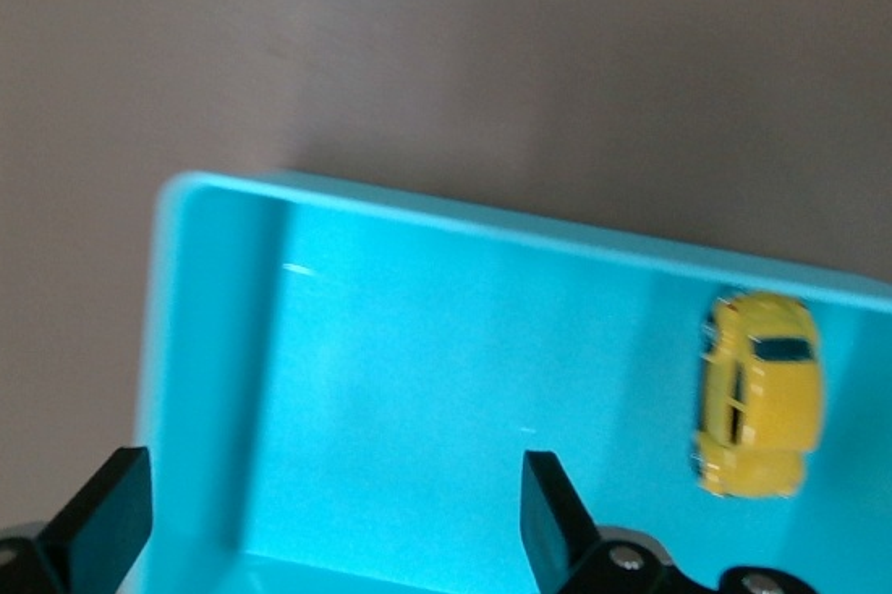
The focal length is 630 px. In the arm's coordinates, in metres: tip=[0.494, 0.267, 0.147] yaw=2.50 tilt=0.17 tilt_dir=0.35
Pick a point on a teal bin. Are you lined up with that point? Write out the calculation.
Teal bin: pixel (365, 348)
Spot straight below the gripper: (385, 282)
Offset right in the image ~ -0.011 m
Offset up in the image ~ -0.035 m
Image right, in the arm's axes = (cos(yaw), sin(yaw)) = (cos(2.50), sin(2.50)) = (-0.801, 0.598)
Image up, in the arm's axes = (-sin(yaw), cos(yaw)) = (-0.598, -0.801)
Move = offset right * image right + offset up * image up = -0.011 * (-0.801, 0.598) + (-0.035) * (-0.598, -0.801) = (0.030, 0.021) m
New position = tip + move = (0.494, 0.267) + (0.030, 0.021) = (0.524, 0.288) m
Distance to move = sqrt(0.030**2 + 0.021**2) = 0.037 m
Lined up (within 0.02 m)? 0.037 >= 0.02, so no
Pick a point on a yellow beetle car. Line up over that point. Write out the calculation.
Yellow beetle car: pixel (760, 408)
Spot straight below the gripper: (385, 282)
Offset right in the image ~ 0.165 m
Offset up in the image ~ -0.045 m
Image right, in the arm's axes = (cos(yaw), sin(yaw)) = (cos(2.50), sin(2.50)) = (-0.801, 0.598)
Image up, in the arm's axes = (-sin(yaw), cos(yaw)) = (-0.598, -0.801)
Move = offset right * image right + offset up * image up = 0.165 * (-0.801, 0.598) + (-0.045) * (-0.598, -0.801) = (-0.105, 0.135) m
New position = tip + move = (0.494, 0.267) + (-0.105, 0.135) = (0.389, 0.402) m
Distance to move = sqrt((-0.105)**2 + 0.135**2) = 0.171 m
Lined up already (within 0.02 m)? 0.171 >= 0.02, so no
